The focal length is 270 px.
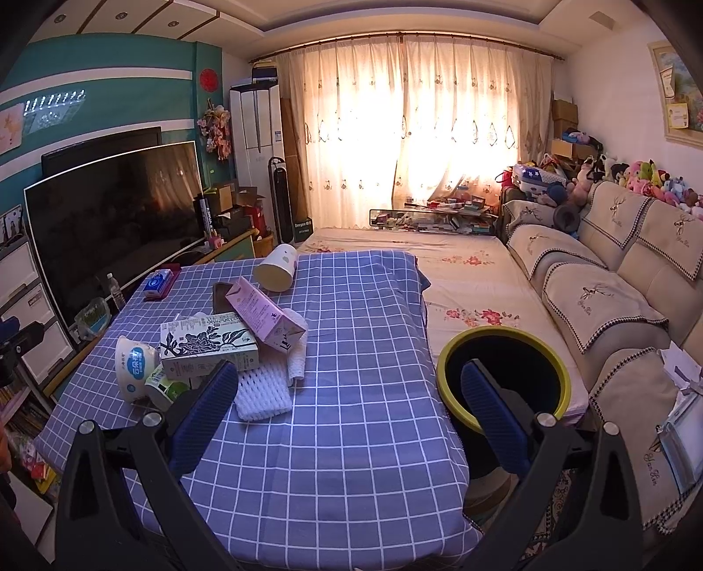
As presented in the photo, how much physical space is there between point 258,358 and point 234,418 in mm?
80

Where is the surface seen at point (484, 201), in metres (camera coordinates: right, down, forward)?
(1.389, -0.886, 2.445)

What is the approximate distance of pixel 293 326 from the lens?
1.016 ft

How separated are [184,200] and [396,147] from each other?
2102 mm

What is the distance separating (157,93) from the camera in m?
1.36

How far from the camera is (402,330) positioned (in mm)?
395

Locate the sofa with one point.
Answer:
[615,299]

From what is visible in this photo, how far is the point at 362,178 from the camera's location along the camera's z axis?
2.77 metres

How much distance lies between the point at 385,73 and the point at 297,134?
1.20m

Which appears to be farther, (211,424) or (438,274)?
(438,274)

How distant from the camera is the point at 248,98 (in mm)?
2062

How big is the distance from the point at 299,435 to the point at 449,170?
2.87m

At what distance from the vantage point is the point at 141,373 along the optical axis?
25.0 cm

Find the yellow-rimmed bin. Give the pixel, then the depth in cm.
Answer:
(444,365), 38.4 cm

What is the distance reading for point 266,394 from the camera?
0.28m

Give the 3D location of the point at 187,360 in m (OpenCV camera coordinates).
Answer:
(-0.179, 0.081, 0.252)

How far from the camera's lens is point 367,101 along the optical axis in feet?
7.68
